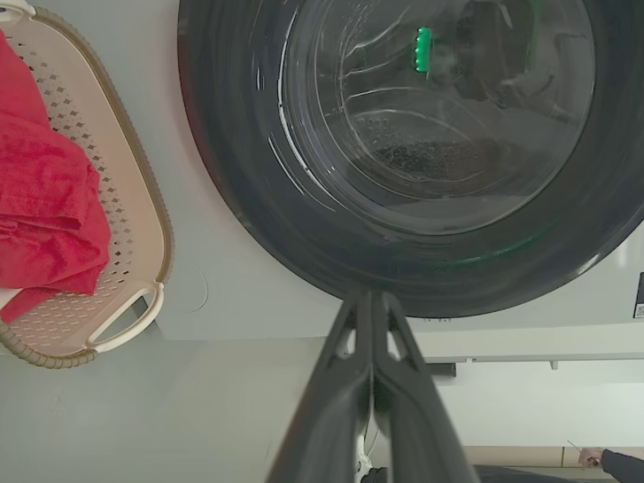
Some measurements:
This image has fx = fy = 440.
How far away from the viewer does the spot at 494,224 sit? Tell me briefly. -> Estimated at 420 millimetres.
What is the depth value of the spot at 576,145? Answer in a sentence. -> The camera is 377 millimetres from the spot at 576,145.
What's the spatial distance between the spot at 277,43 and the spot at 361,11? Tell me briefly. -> About 90 millimetres, straight-line.
